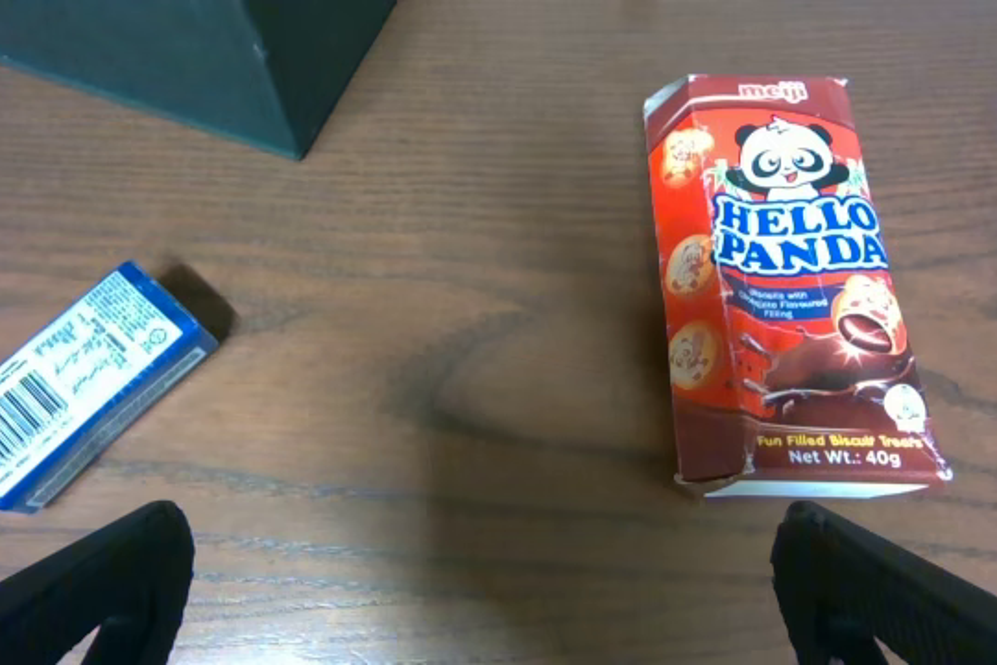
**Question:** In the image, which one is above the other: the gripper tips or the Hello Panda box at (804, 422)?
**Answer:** the Hello Panda box at (804, 422)

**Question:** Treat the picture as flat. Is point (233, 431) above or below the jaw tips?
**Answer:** above

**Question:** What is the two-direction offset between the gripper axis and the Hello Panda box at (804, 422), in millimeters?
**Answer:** 90 mm to the right, then 22 mm down

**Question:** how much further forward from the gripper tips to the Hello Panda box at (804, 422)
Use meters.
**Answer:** 0.070 m

